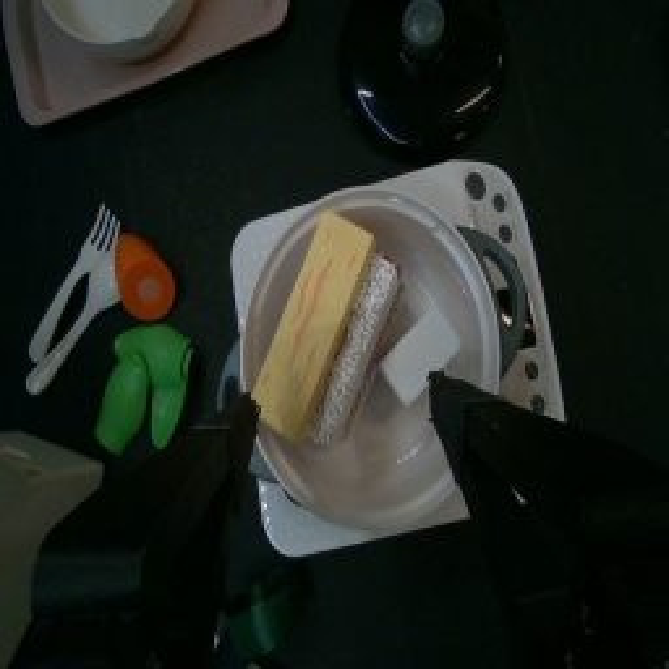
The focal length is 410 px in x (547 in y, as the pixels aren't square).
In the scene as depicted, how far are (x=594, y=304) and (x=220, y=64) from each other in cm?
34.0

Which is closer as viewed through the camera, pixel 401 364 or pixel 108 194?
pixel 401 364

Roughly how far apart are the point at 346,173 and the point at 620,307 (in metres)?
0.218

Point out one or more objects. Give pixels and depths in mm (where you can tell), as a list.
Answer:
- white pot (393, 466)
- grey sponge (375, 327)
- black lid (432, 66)
- yellow block (320, 320): 207 mm

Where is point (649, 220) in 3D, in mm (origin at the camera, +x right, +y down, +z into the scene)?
(228, -64, 295)

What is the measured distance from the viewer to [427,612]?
289 mm

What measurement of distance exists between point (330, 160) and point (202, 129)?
11.8cm

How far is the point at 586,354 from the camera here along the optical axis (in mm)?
293

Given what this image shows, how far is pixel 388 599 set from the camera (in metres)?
0.293

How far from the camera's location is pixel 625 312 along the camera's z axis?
0.292 m

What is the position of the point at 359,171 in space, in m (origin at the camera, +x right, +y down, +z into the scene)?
(0.019, -0.102, 0.334)

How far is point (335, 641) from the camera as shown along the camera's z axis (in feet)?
0.969

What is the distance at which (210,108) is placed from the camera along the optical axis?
14.15 inches

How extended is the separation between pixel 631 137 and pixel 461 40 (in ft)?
0.450

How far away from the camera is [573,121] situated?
1.010ft

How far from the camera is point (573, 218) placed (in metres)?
0.302

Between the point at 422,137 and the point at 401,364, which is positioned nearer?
the point at 401,364
